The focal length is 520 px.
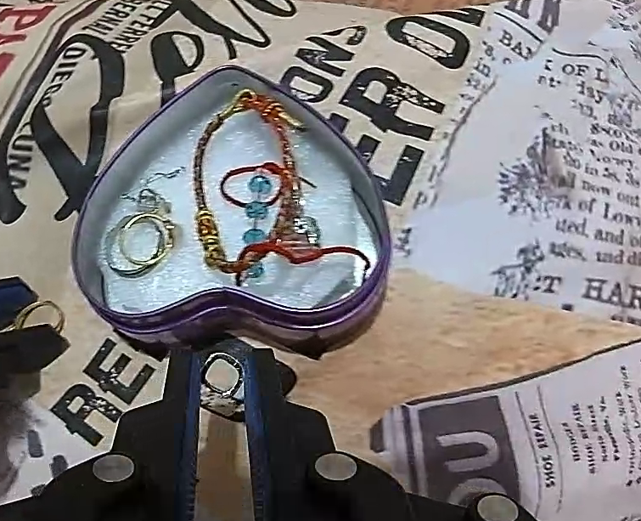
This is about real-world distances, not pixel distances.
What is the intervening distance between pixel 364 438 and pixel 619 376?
0.080 metres

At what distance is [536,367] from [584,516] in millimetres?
47

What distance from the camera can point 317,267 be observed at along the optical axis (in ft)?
0.519

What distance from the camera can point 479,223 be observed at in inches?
7.47

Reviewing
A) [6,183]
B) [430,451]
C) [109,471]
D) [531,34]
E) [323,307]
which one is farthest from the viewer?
[531,34]

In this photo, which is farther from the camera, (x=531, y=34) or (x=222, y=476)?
(x=531, y=34)

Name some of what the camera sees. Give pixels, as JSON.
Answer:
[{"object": "small silver ring", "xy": [225, 379]}]

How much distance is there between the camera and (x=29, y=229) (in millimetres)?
194

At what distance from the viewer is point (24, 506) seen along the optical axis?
0.066 metres

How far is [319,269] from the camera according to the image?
0.158 meters

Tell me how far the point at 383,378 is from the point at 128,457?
3.71 inches

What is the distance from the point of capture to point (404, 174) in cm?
20.0

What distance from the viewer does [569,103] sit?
224 mm

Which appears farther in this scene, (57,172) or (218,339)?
(57,172)

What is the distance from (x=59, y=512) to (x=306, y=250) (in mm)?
110

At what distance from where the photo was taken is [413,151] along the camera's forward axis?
0.668 feet

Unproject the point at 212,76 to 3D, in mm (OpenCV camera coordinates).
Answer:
(-38, -68, 181)

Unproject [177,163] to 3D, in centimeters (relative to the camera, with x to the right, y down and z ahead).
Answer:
(-5.1, -3.5, 18.3)
